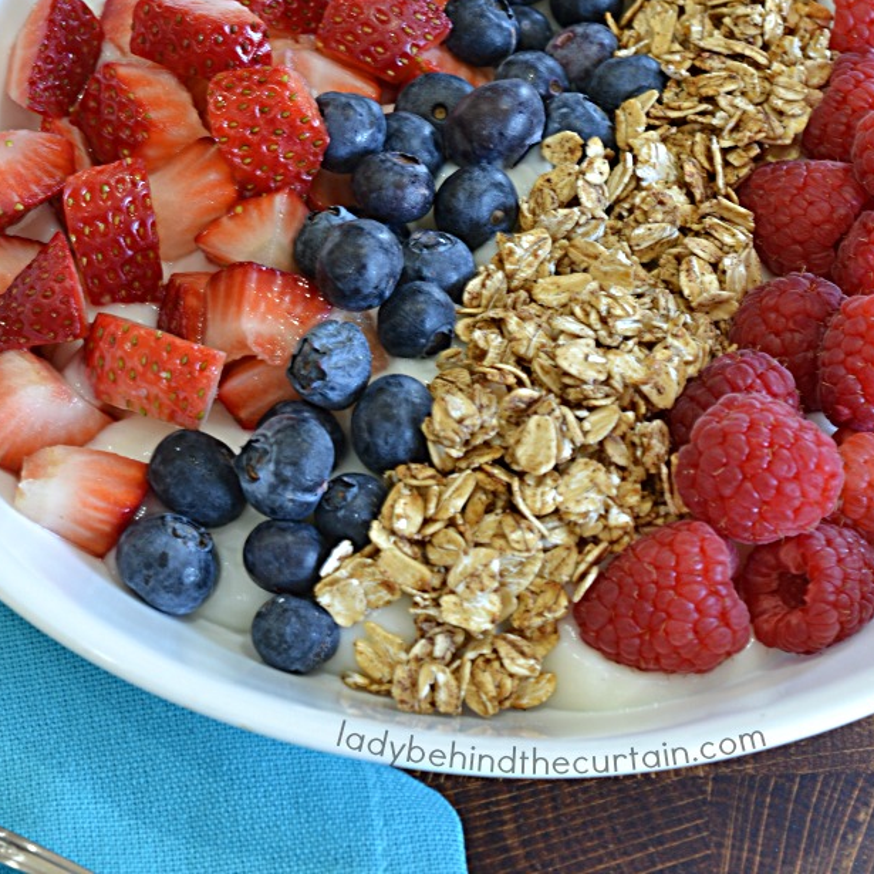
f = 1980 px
1. Determine whether the blueberry located at 286,466 is narrower than 36 mm.
yes
2. Planning a pinch grasp on the raspberry located at 667,603: how wide is it (millimetres)? Reply in plain English.
It measures about 22 mm.
3. Checking: how far is the blueberry located at 286,466 from the raspberry located at 667,603 (millimetres)? Reply in plain English.
The distance is about 57 mm.
